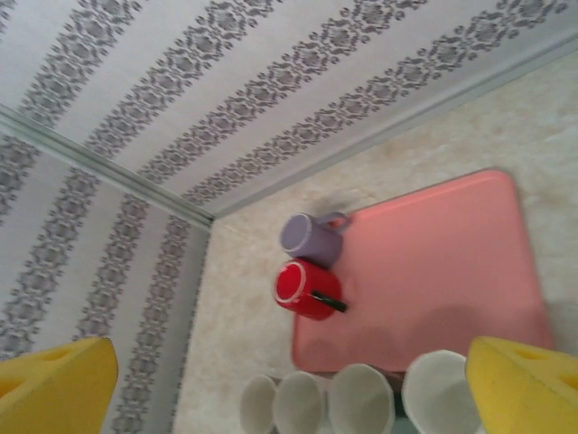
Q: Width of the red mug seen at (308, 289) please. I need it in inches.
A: 3.2 in.
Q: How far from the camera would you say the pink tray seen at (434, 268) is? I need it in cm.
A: 50.8 cm.
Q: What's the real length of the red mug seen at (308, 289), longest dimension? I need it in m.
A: 0.124 m.
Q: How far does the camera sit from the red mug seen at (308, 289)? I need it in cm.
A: 55.2 cm.
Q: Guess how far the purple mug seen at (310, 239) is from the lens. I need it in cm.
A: 59.2 cm.
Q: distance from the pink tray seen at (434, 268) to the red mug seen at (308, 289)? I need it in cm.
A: 18.8 cm.
